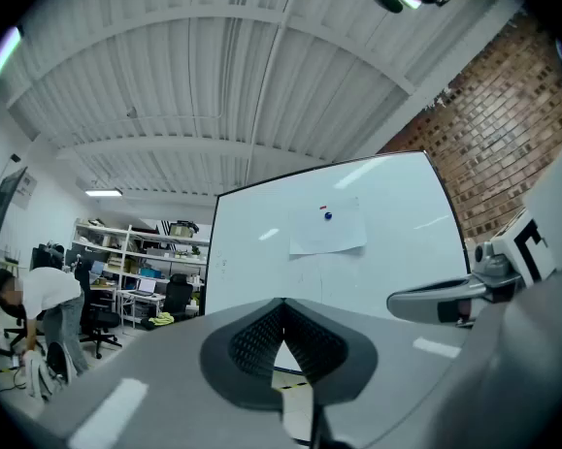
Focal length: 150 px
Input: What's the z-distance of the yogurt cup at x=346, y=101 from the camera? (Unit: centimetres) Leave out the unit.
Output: not in this picture
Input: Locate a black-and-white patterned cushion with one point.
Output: no black-and-white patterned cushion in view
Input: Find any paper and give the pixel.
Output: x=327, y=230
